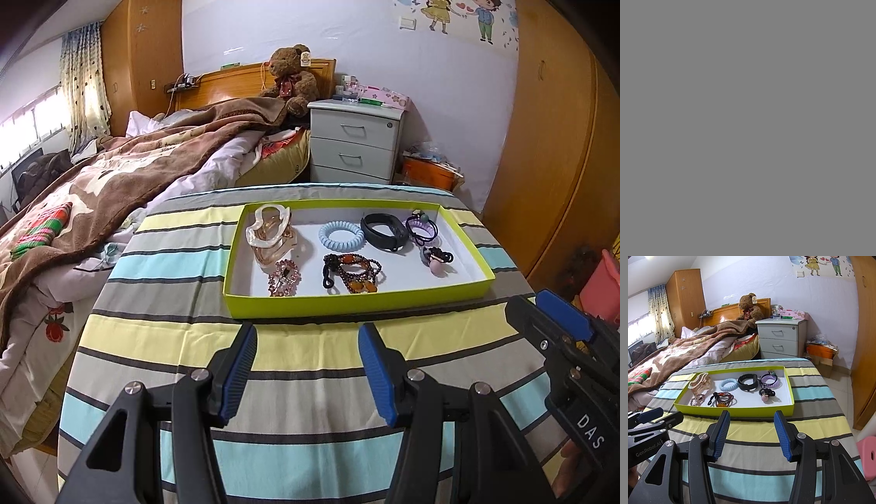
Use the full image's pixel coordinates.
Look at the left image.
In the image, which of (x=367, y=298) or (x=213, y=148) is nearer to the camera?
(x=367, y=298)

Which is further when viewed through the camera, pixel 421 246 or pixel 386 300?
pixel 421 246

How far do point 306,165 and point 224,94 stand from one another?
1072 mm

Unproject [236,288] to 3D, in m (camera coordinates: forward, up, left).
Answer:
(0.224, -0.021, 0.067)

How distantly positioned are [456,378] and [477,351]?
0.132 feet

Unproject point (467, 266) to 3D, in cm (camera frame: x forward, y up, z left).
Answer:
(24.9, 0.0, -20.1)

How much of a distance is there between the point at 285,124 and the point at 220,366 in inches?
46.56

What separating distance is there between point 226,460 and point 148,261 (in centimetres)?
24.9

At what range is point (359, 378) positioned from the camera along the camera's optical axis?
17.0cm

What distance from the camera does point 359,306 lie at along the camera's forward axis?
202 millimetres

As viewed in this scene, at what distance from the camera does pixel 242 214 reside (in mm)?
275

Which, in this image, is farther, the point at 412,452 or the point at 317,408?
the point at 317,408

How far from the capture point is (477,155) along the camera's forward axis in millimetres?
1016

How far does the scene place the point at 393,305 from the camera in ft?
0.68

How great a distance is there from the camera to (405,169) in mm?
1035

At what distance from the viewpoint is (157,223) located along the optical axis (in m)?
0.32

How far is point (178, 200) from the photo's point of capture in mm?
375

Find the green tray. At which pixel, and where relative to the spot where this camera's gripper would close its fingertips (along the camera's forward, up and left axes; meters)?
(348, 302), offset (0.066, 0.005, -0.036)

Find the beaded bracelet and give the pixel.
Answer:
(353, 271)
